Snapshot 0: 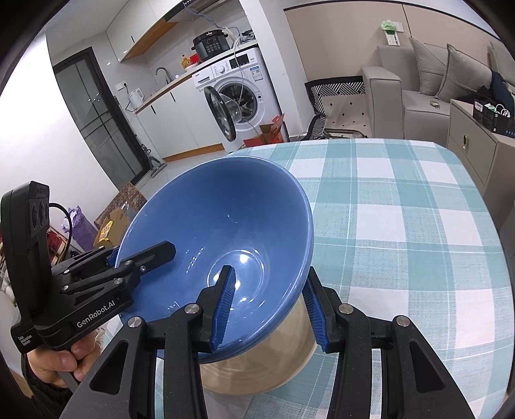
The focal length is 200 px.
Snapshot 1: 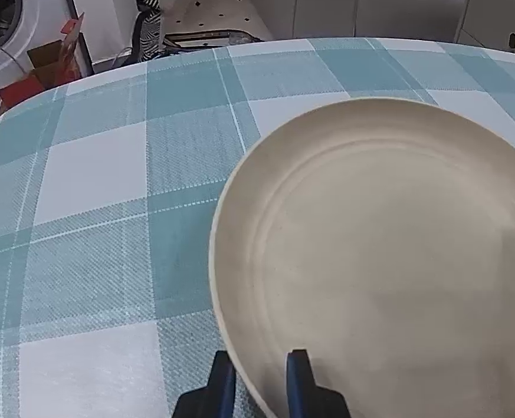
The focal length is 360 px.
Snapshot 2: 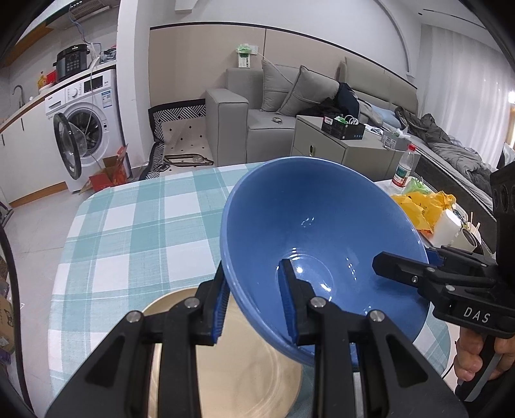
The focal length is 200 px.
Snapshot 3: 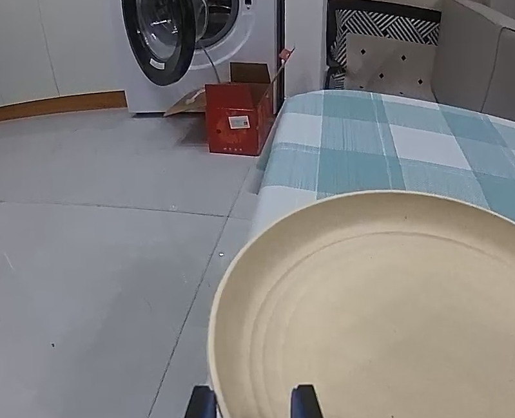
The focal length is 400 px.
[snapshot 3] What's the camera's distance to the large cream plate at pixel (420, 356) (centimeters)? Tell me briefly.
14.7 cm, roughly.
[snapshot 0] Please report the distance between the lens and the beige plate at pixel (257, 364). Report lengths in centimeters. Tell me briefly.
About 17.1 cm from the camera.
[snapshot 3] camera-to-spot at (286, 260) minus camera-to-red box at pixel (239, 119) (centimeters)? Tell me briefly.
Approximately -100.0 cm.
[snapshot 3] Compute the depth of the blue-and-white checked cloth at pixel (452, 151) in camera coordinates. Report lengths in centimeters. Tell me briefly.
37.2 cm or so.
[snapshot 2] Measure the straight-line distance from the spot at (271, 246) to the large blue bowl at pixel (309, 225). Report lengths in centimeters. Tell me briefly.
4.8 cm
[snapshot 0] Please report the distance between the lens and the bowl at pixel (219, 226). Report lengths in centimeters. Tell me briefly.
19.9 cm or so.
